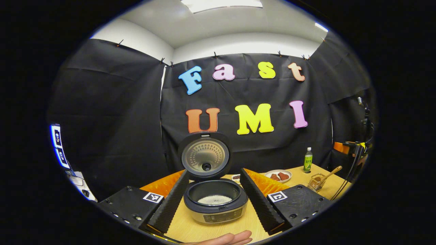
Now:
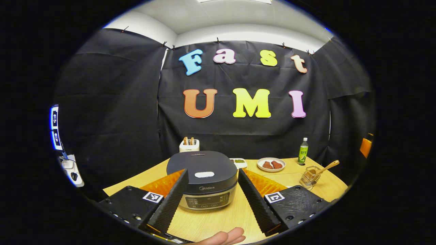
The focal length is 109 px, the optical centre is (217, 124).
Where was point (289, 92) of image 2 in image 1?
[290, 103]
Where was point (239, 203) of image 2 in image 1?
[251, 215]
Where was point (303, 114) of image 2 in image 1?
[305, 123]
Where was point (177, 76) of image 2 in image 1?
[179, 95]
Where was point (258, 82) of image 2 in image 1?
[258, 97]
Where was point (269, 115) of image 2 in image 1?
[272, 129]
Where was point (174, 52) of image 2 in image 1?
[173, 69]
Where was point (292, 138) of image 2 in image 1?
[296, 148]
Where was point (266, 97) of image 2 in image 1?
[267, 111]
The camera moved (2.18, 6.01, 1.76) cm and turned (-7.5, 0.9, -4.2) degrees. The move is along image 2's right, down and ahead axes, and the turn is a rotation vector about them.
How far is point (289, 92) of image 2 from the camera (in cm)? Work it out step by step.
Same point in image 1: (290, 103)
Lens distortion: too large to triangulate
Depth by eye ≈ 82.7 cm
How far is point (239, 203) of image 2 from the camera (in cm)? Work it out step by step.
Same point in image 1: (251, 215)
Lens distortion: too large to triangulate
Depth by eye ≈ 29.3 cm
